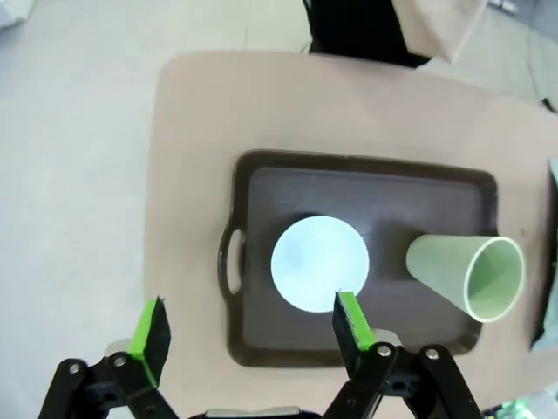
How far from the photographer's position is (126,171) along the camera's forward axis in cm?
122.8

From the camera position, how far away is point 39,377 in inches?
49.09

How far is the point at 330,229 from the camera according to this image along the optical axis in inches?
14.26

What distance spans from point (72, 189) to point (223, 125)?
45.72 inches

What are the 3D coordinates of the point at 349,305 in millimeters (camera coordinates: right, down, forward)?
(33, 38, 128)

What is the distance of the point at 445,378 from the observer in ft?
0.270

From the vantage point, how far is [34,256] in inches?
48.20

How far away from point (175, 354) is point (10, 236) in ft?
4.714

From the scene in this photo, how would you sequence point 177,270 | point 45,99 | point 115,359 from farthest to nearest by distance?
point 45,99, point 177,270, point 115,359

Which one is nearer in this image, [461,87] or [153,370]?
[153,370]

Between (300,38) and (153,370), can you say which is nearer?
(153,370)

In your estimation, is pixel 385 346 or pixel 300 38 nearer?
pixel 385 346

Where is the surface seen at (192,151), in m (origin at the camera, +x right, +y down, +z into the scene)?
(-0.108, -0.087, 0.411)

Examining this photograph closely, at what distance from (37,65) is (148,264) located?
5.191ft

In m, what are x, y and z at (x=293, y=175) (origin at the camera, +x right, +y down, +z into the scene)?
(0.028, -0.054, 0.411)

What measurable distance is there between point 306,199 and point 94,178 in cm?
116.1

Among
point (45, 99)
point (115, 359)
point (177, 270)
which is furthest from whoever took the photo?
point (45, 99)

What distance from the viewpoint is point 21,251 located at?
1.222 meters

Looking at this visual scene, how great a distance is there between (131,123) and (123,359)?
4.398 ft

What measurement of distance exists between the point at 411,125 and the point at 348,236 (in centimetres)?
19.8

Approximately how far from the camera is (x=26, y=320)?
123.1cm

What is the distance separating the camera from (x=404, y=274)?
419 millimetres

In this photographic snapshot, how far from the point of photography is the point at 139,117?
1.231 metres
